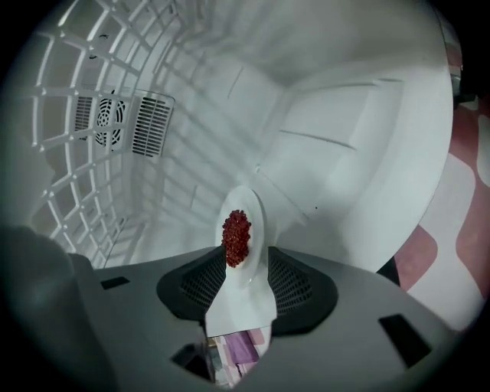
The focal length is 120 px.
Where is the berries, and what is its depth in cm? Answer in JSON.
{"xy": [237, 235], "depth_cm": 15.2}
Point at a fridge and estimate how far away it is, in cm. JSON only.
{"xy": [344, 152], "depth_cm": 6.8}
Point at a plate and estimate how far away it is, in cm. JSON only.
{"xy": [252, 219], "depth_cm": 13.9}
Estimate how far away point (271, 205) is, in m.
0.125
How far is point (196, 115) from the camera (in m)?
0.143
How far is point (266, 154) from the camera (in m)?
0.153
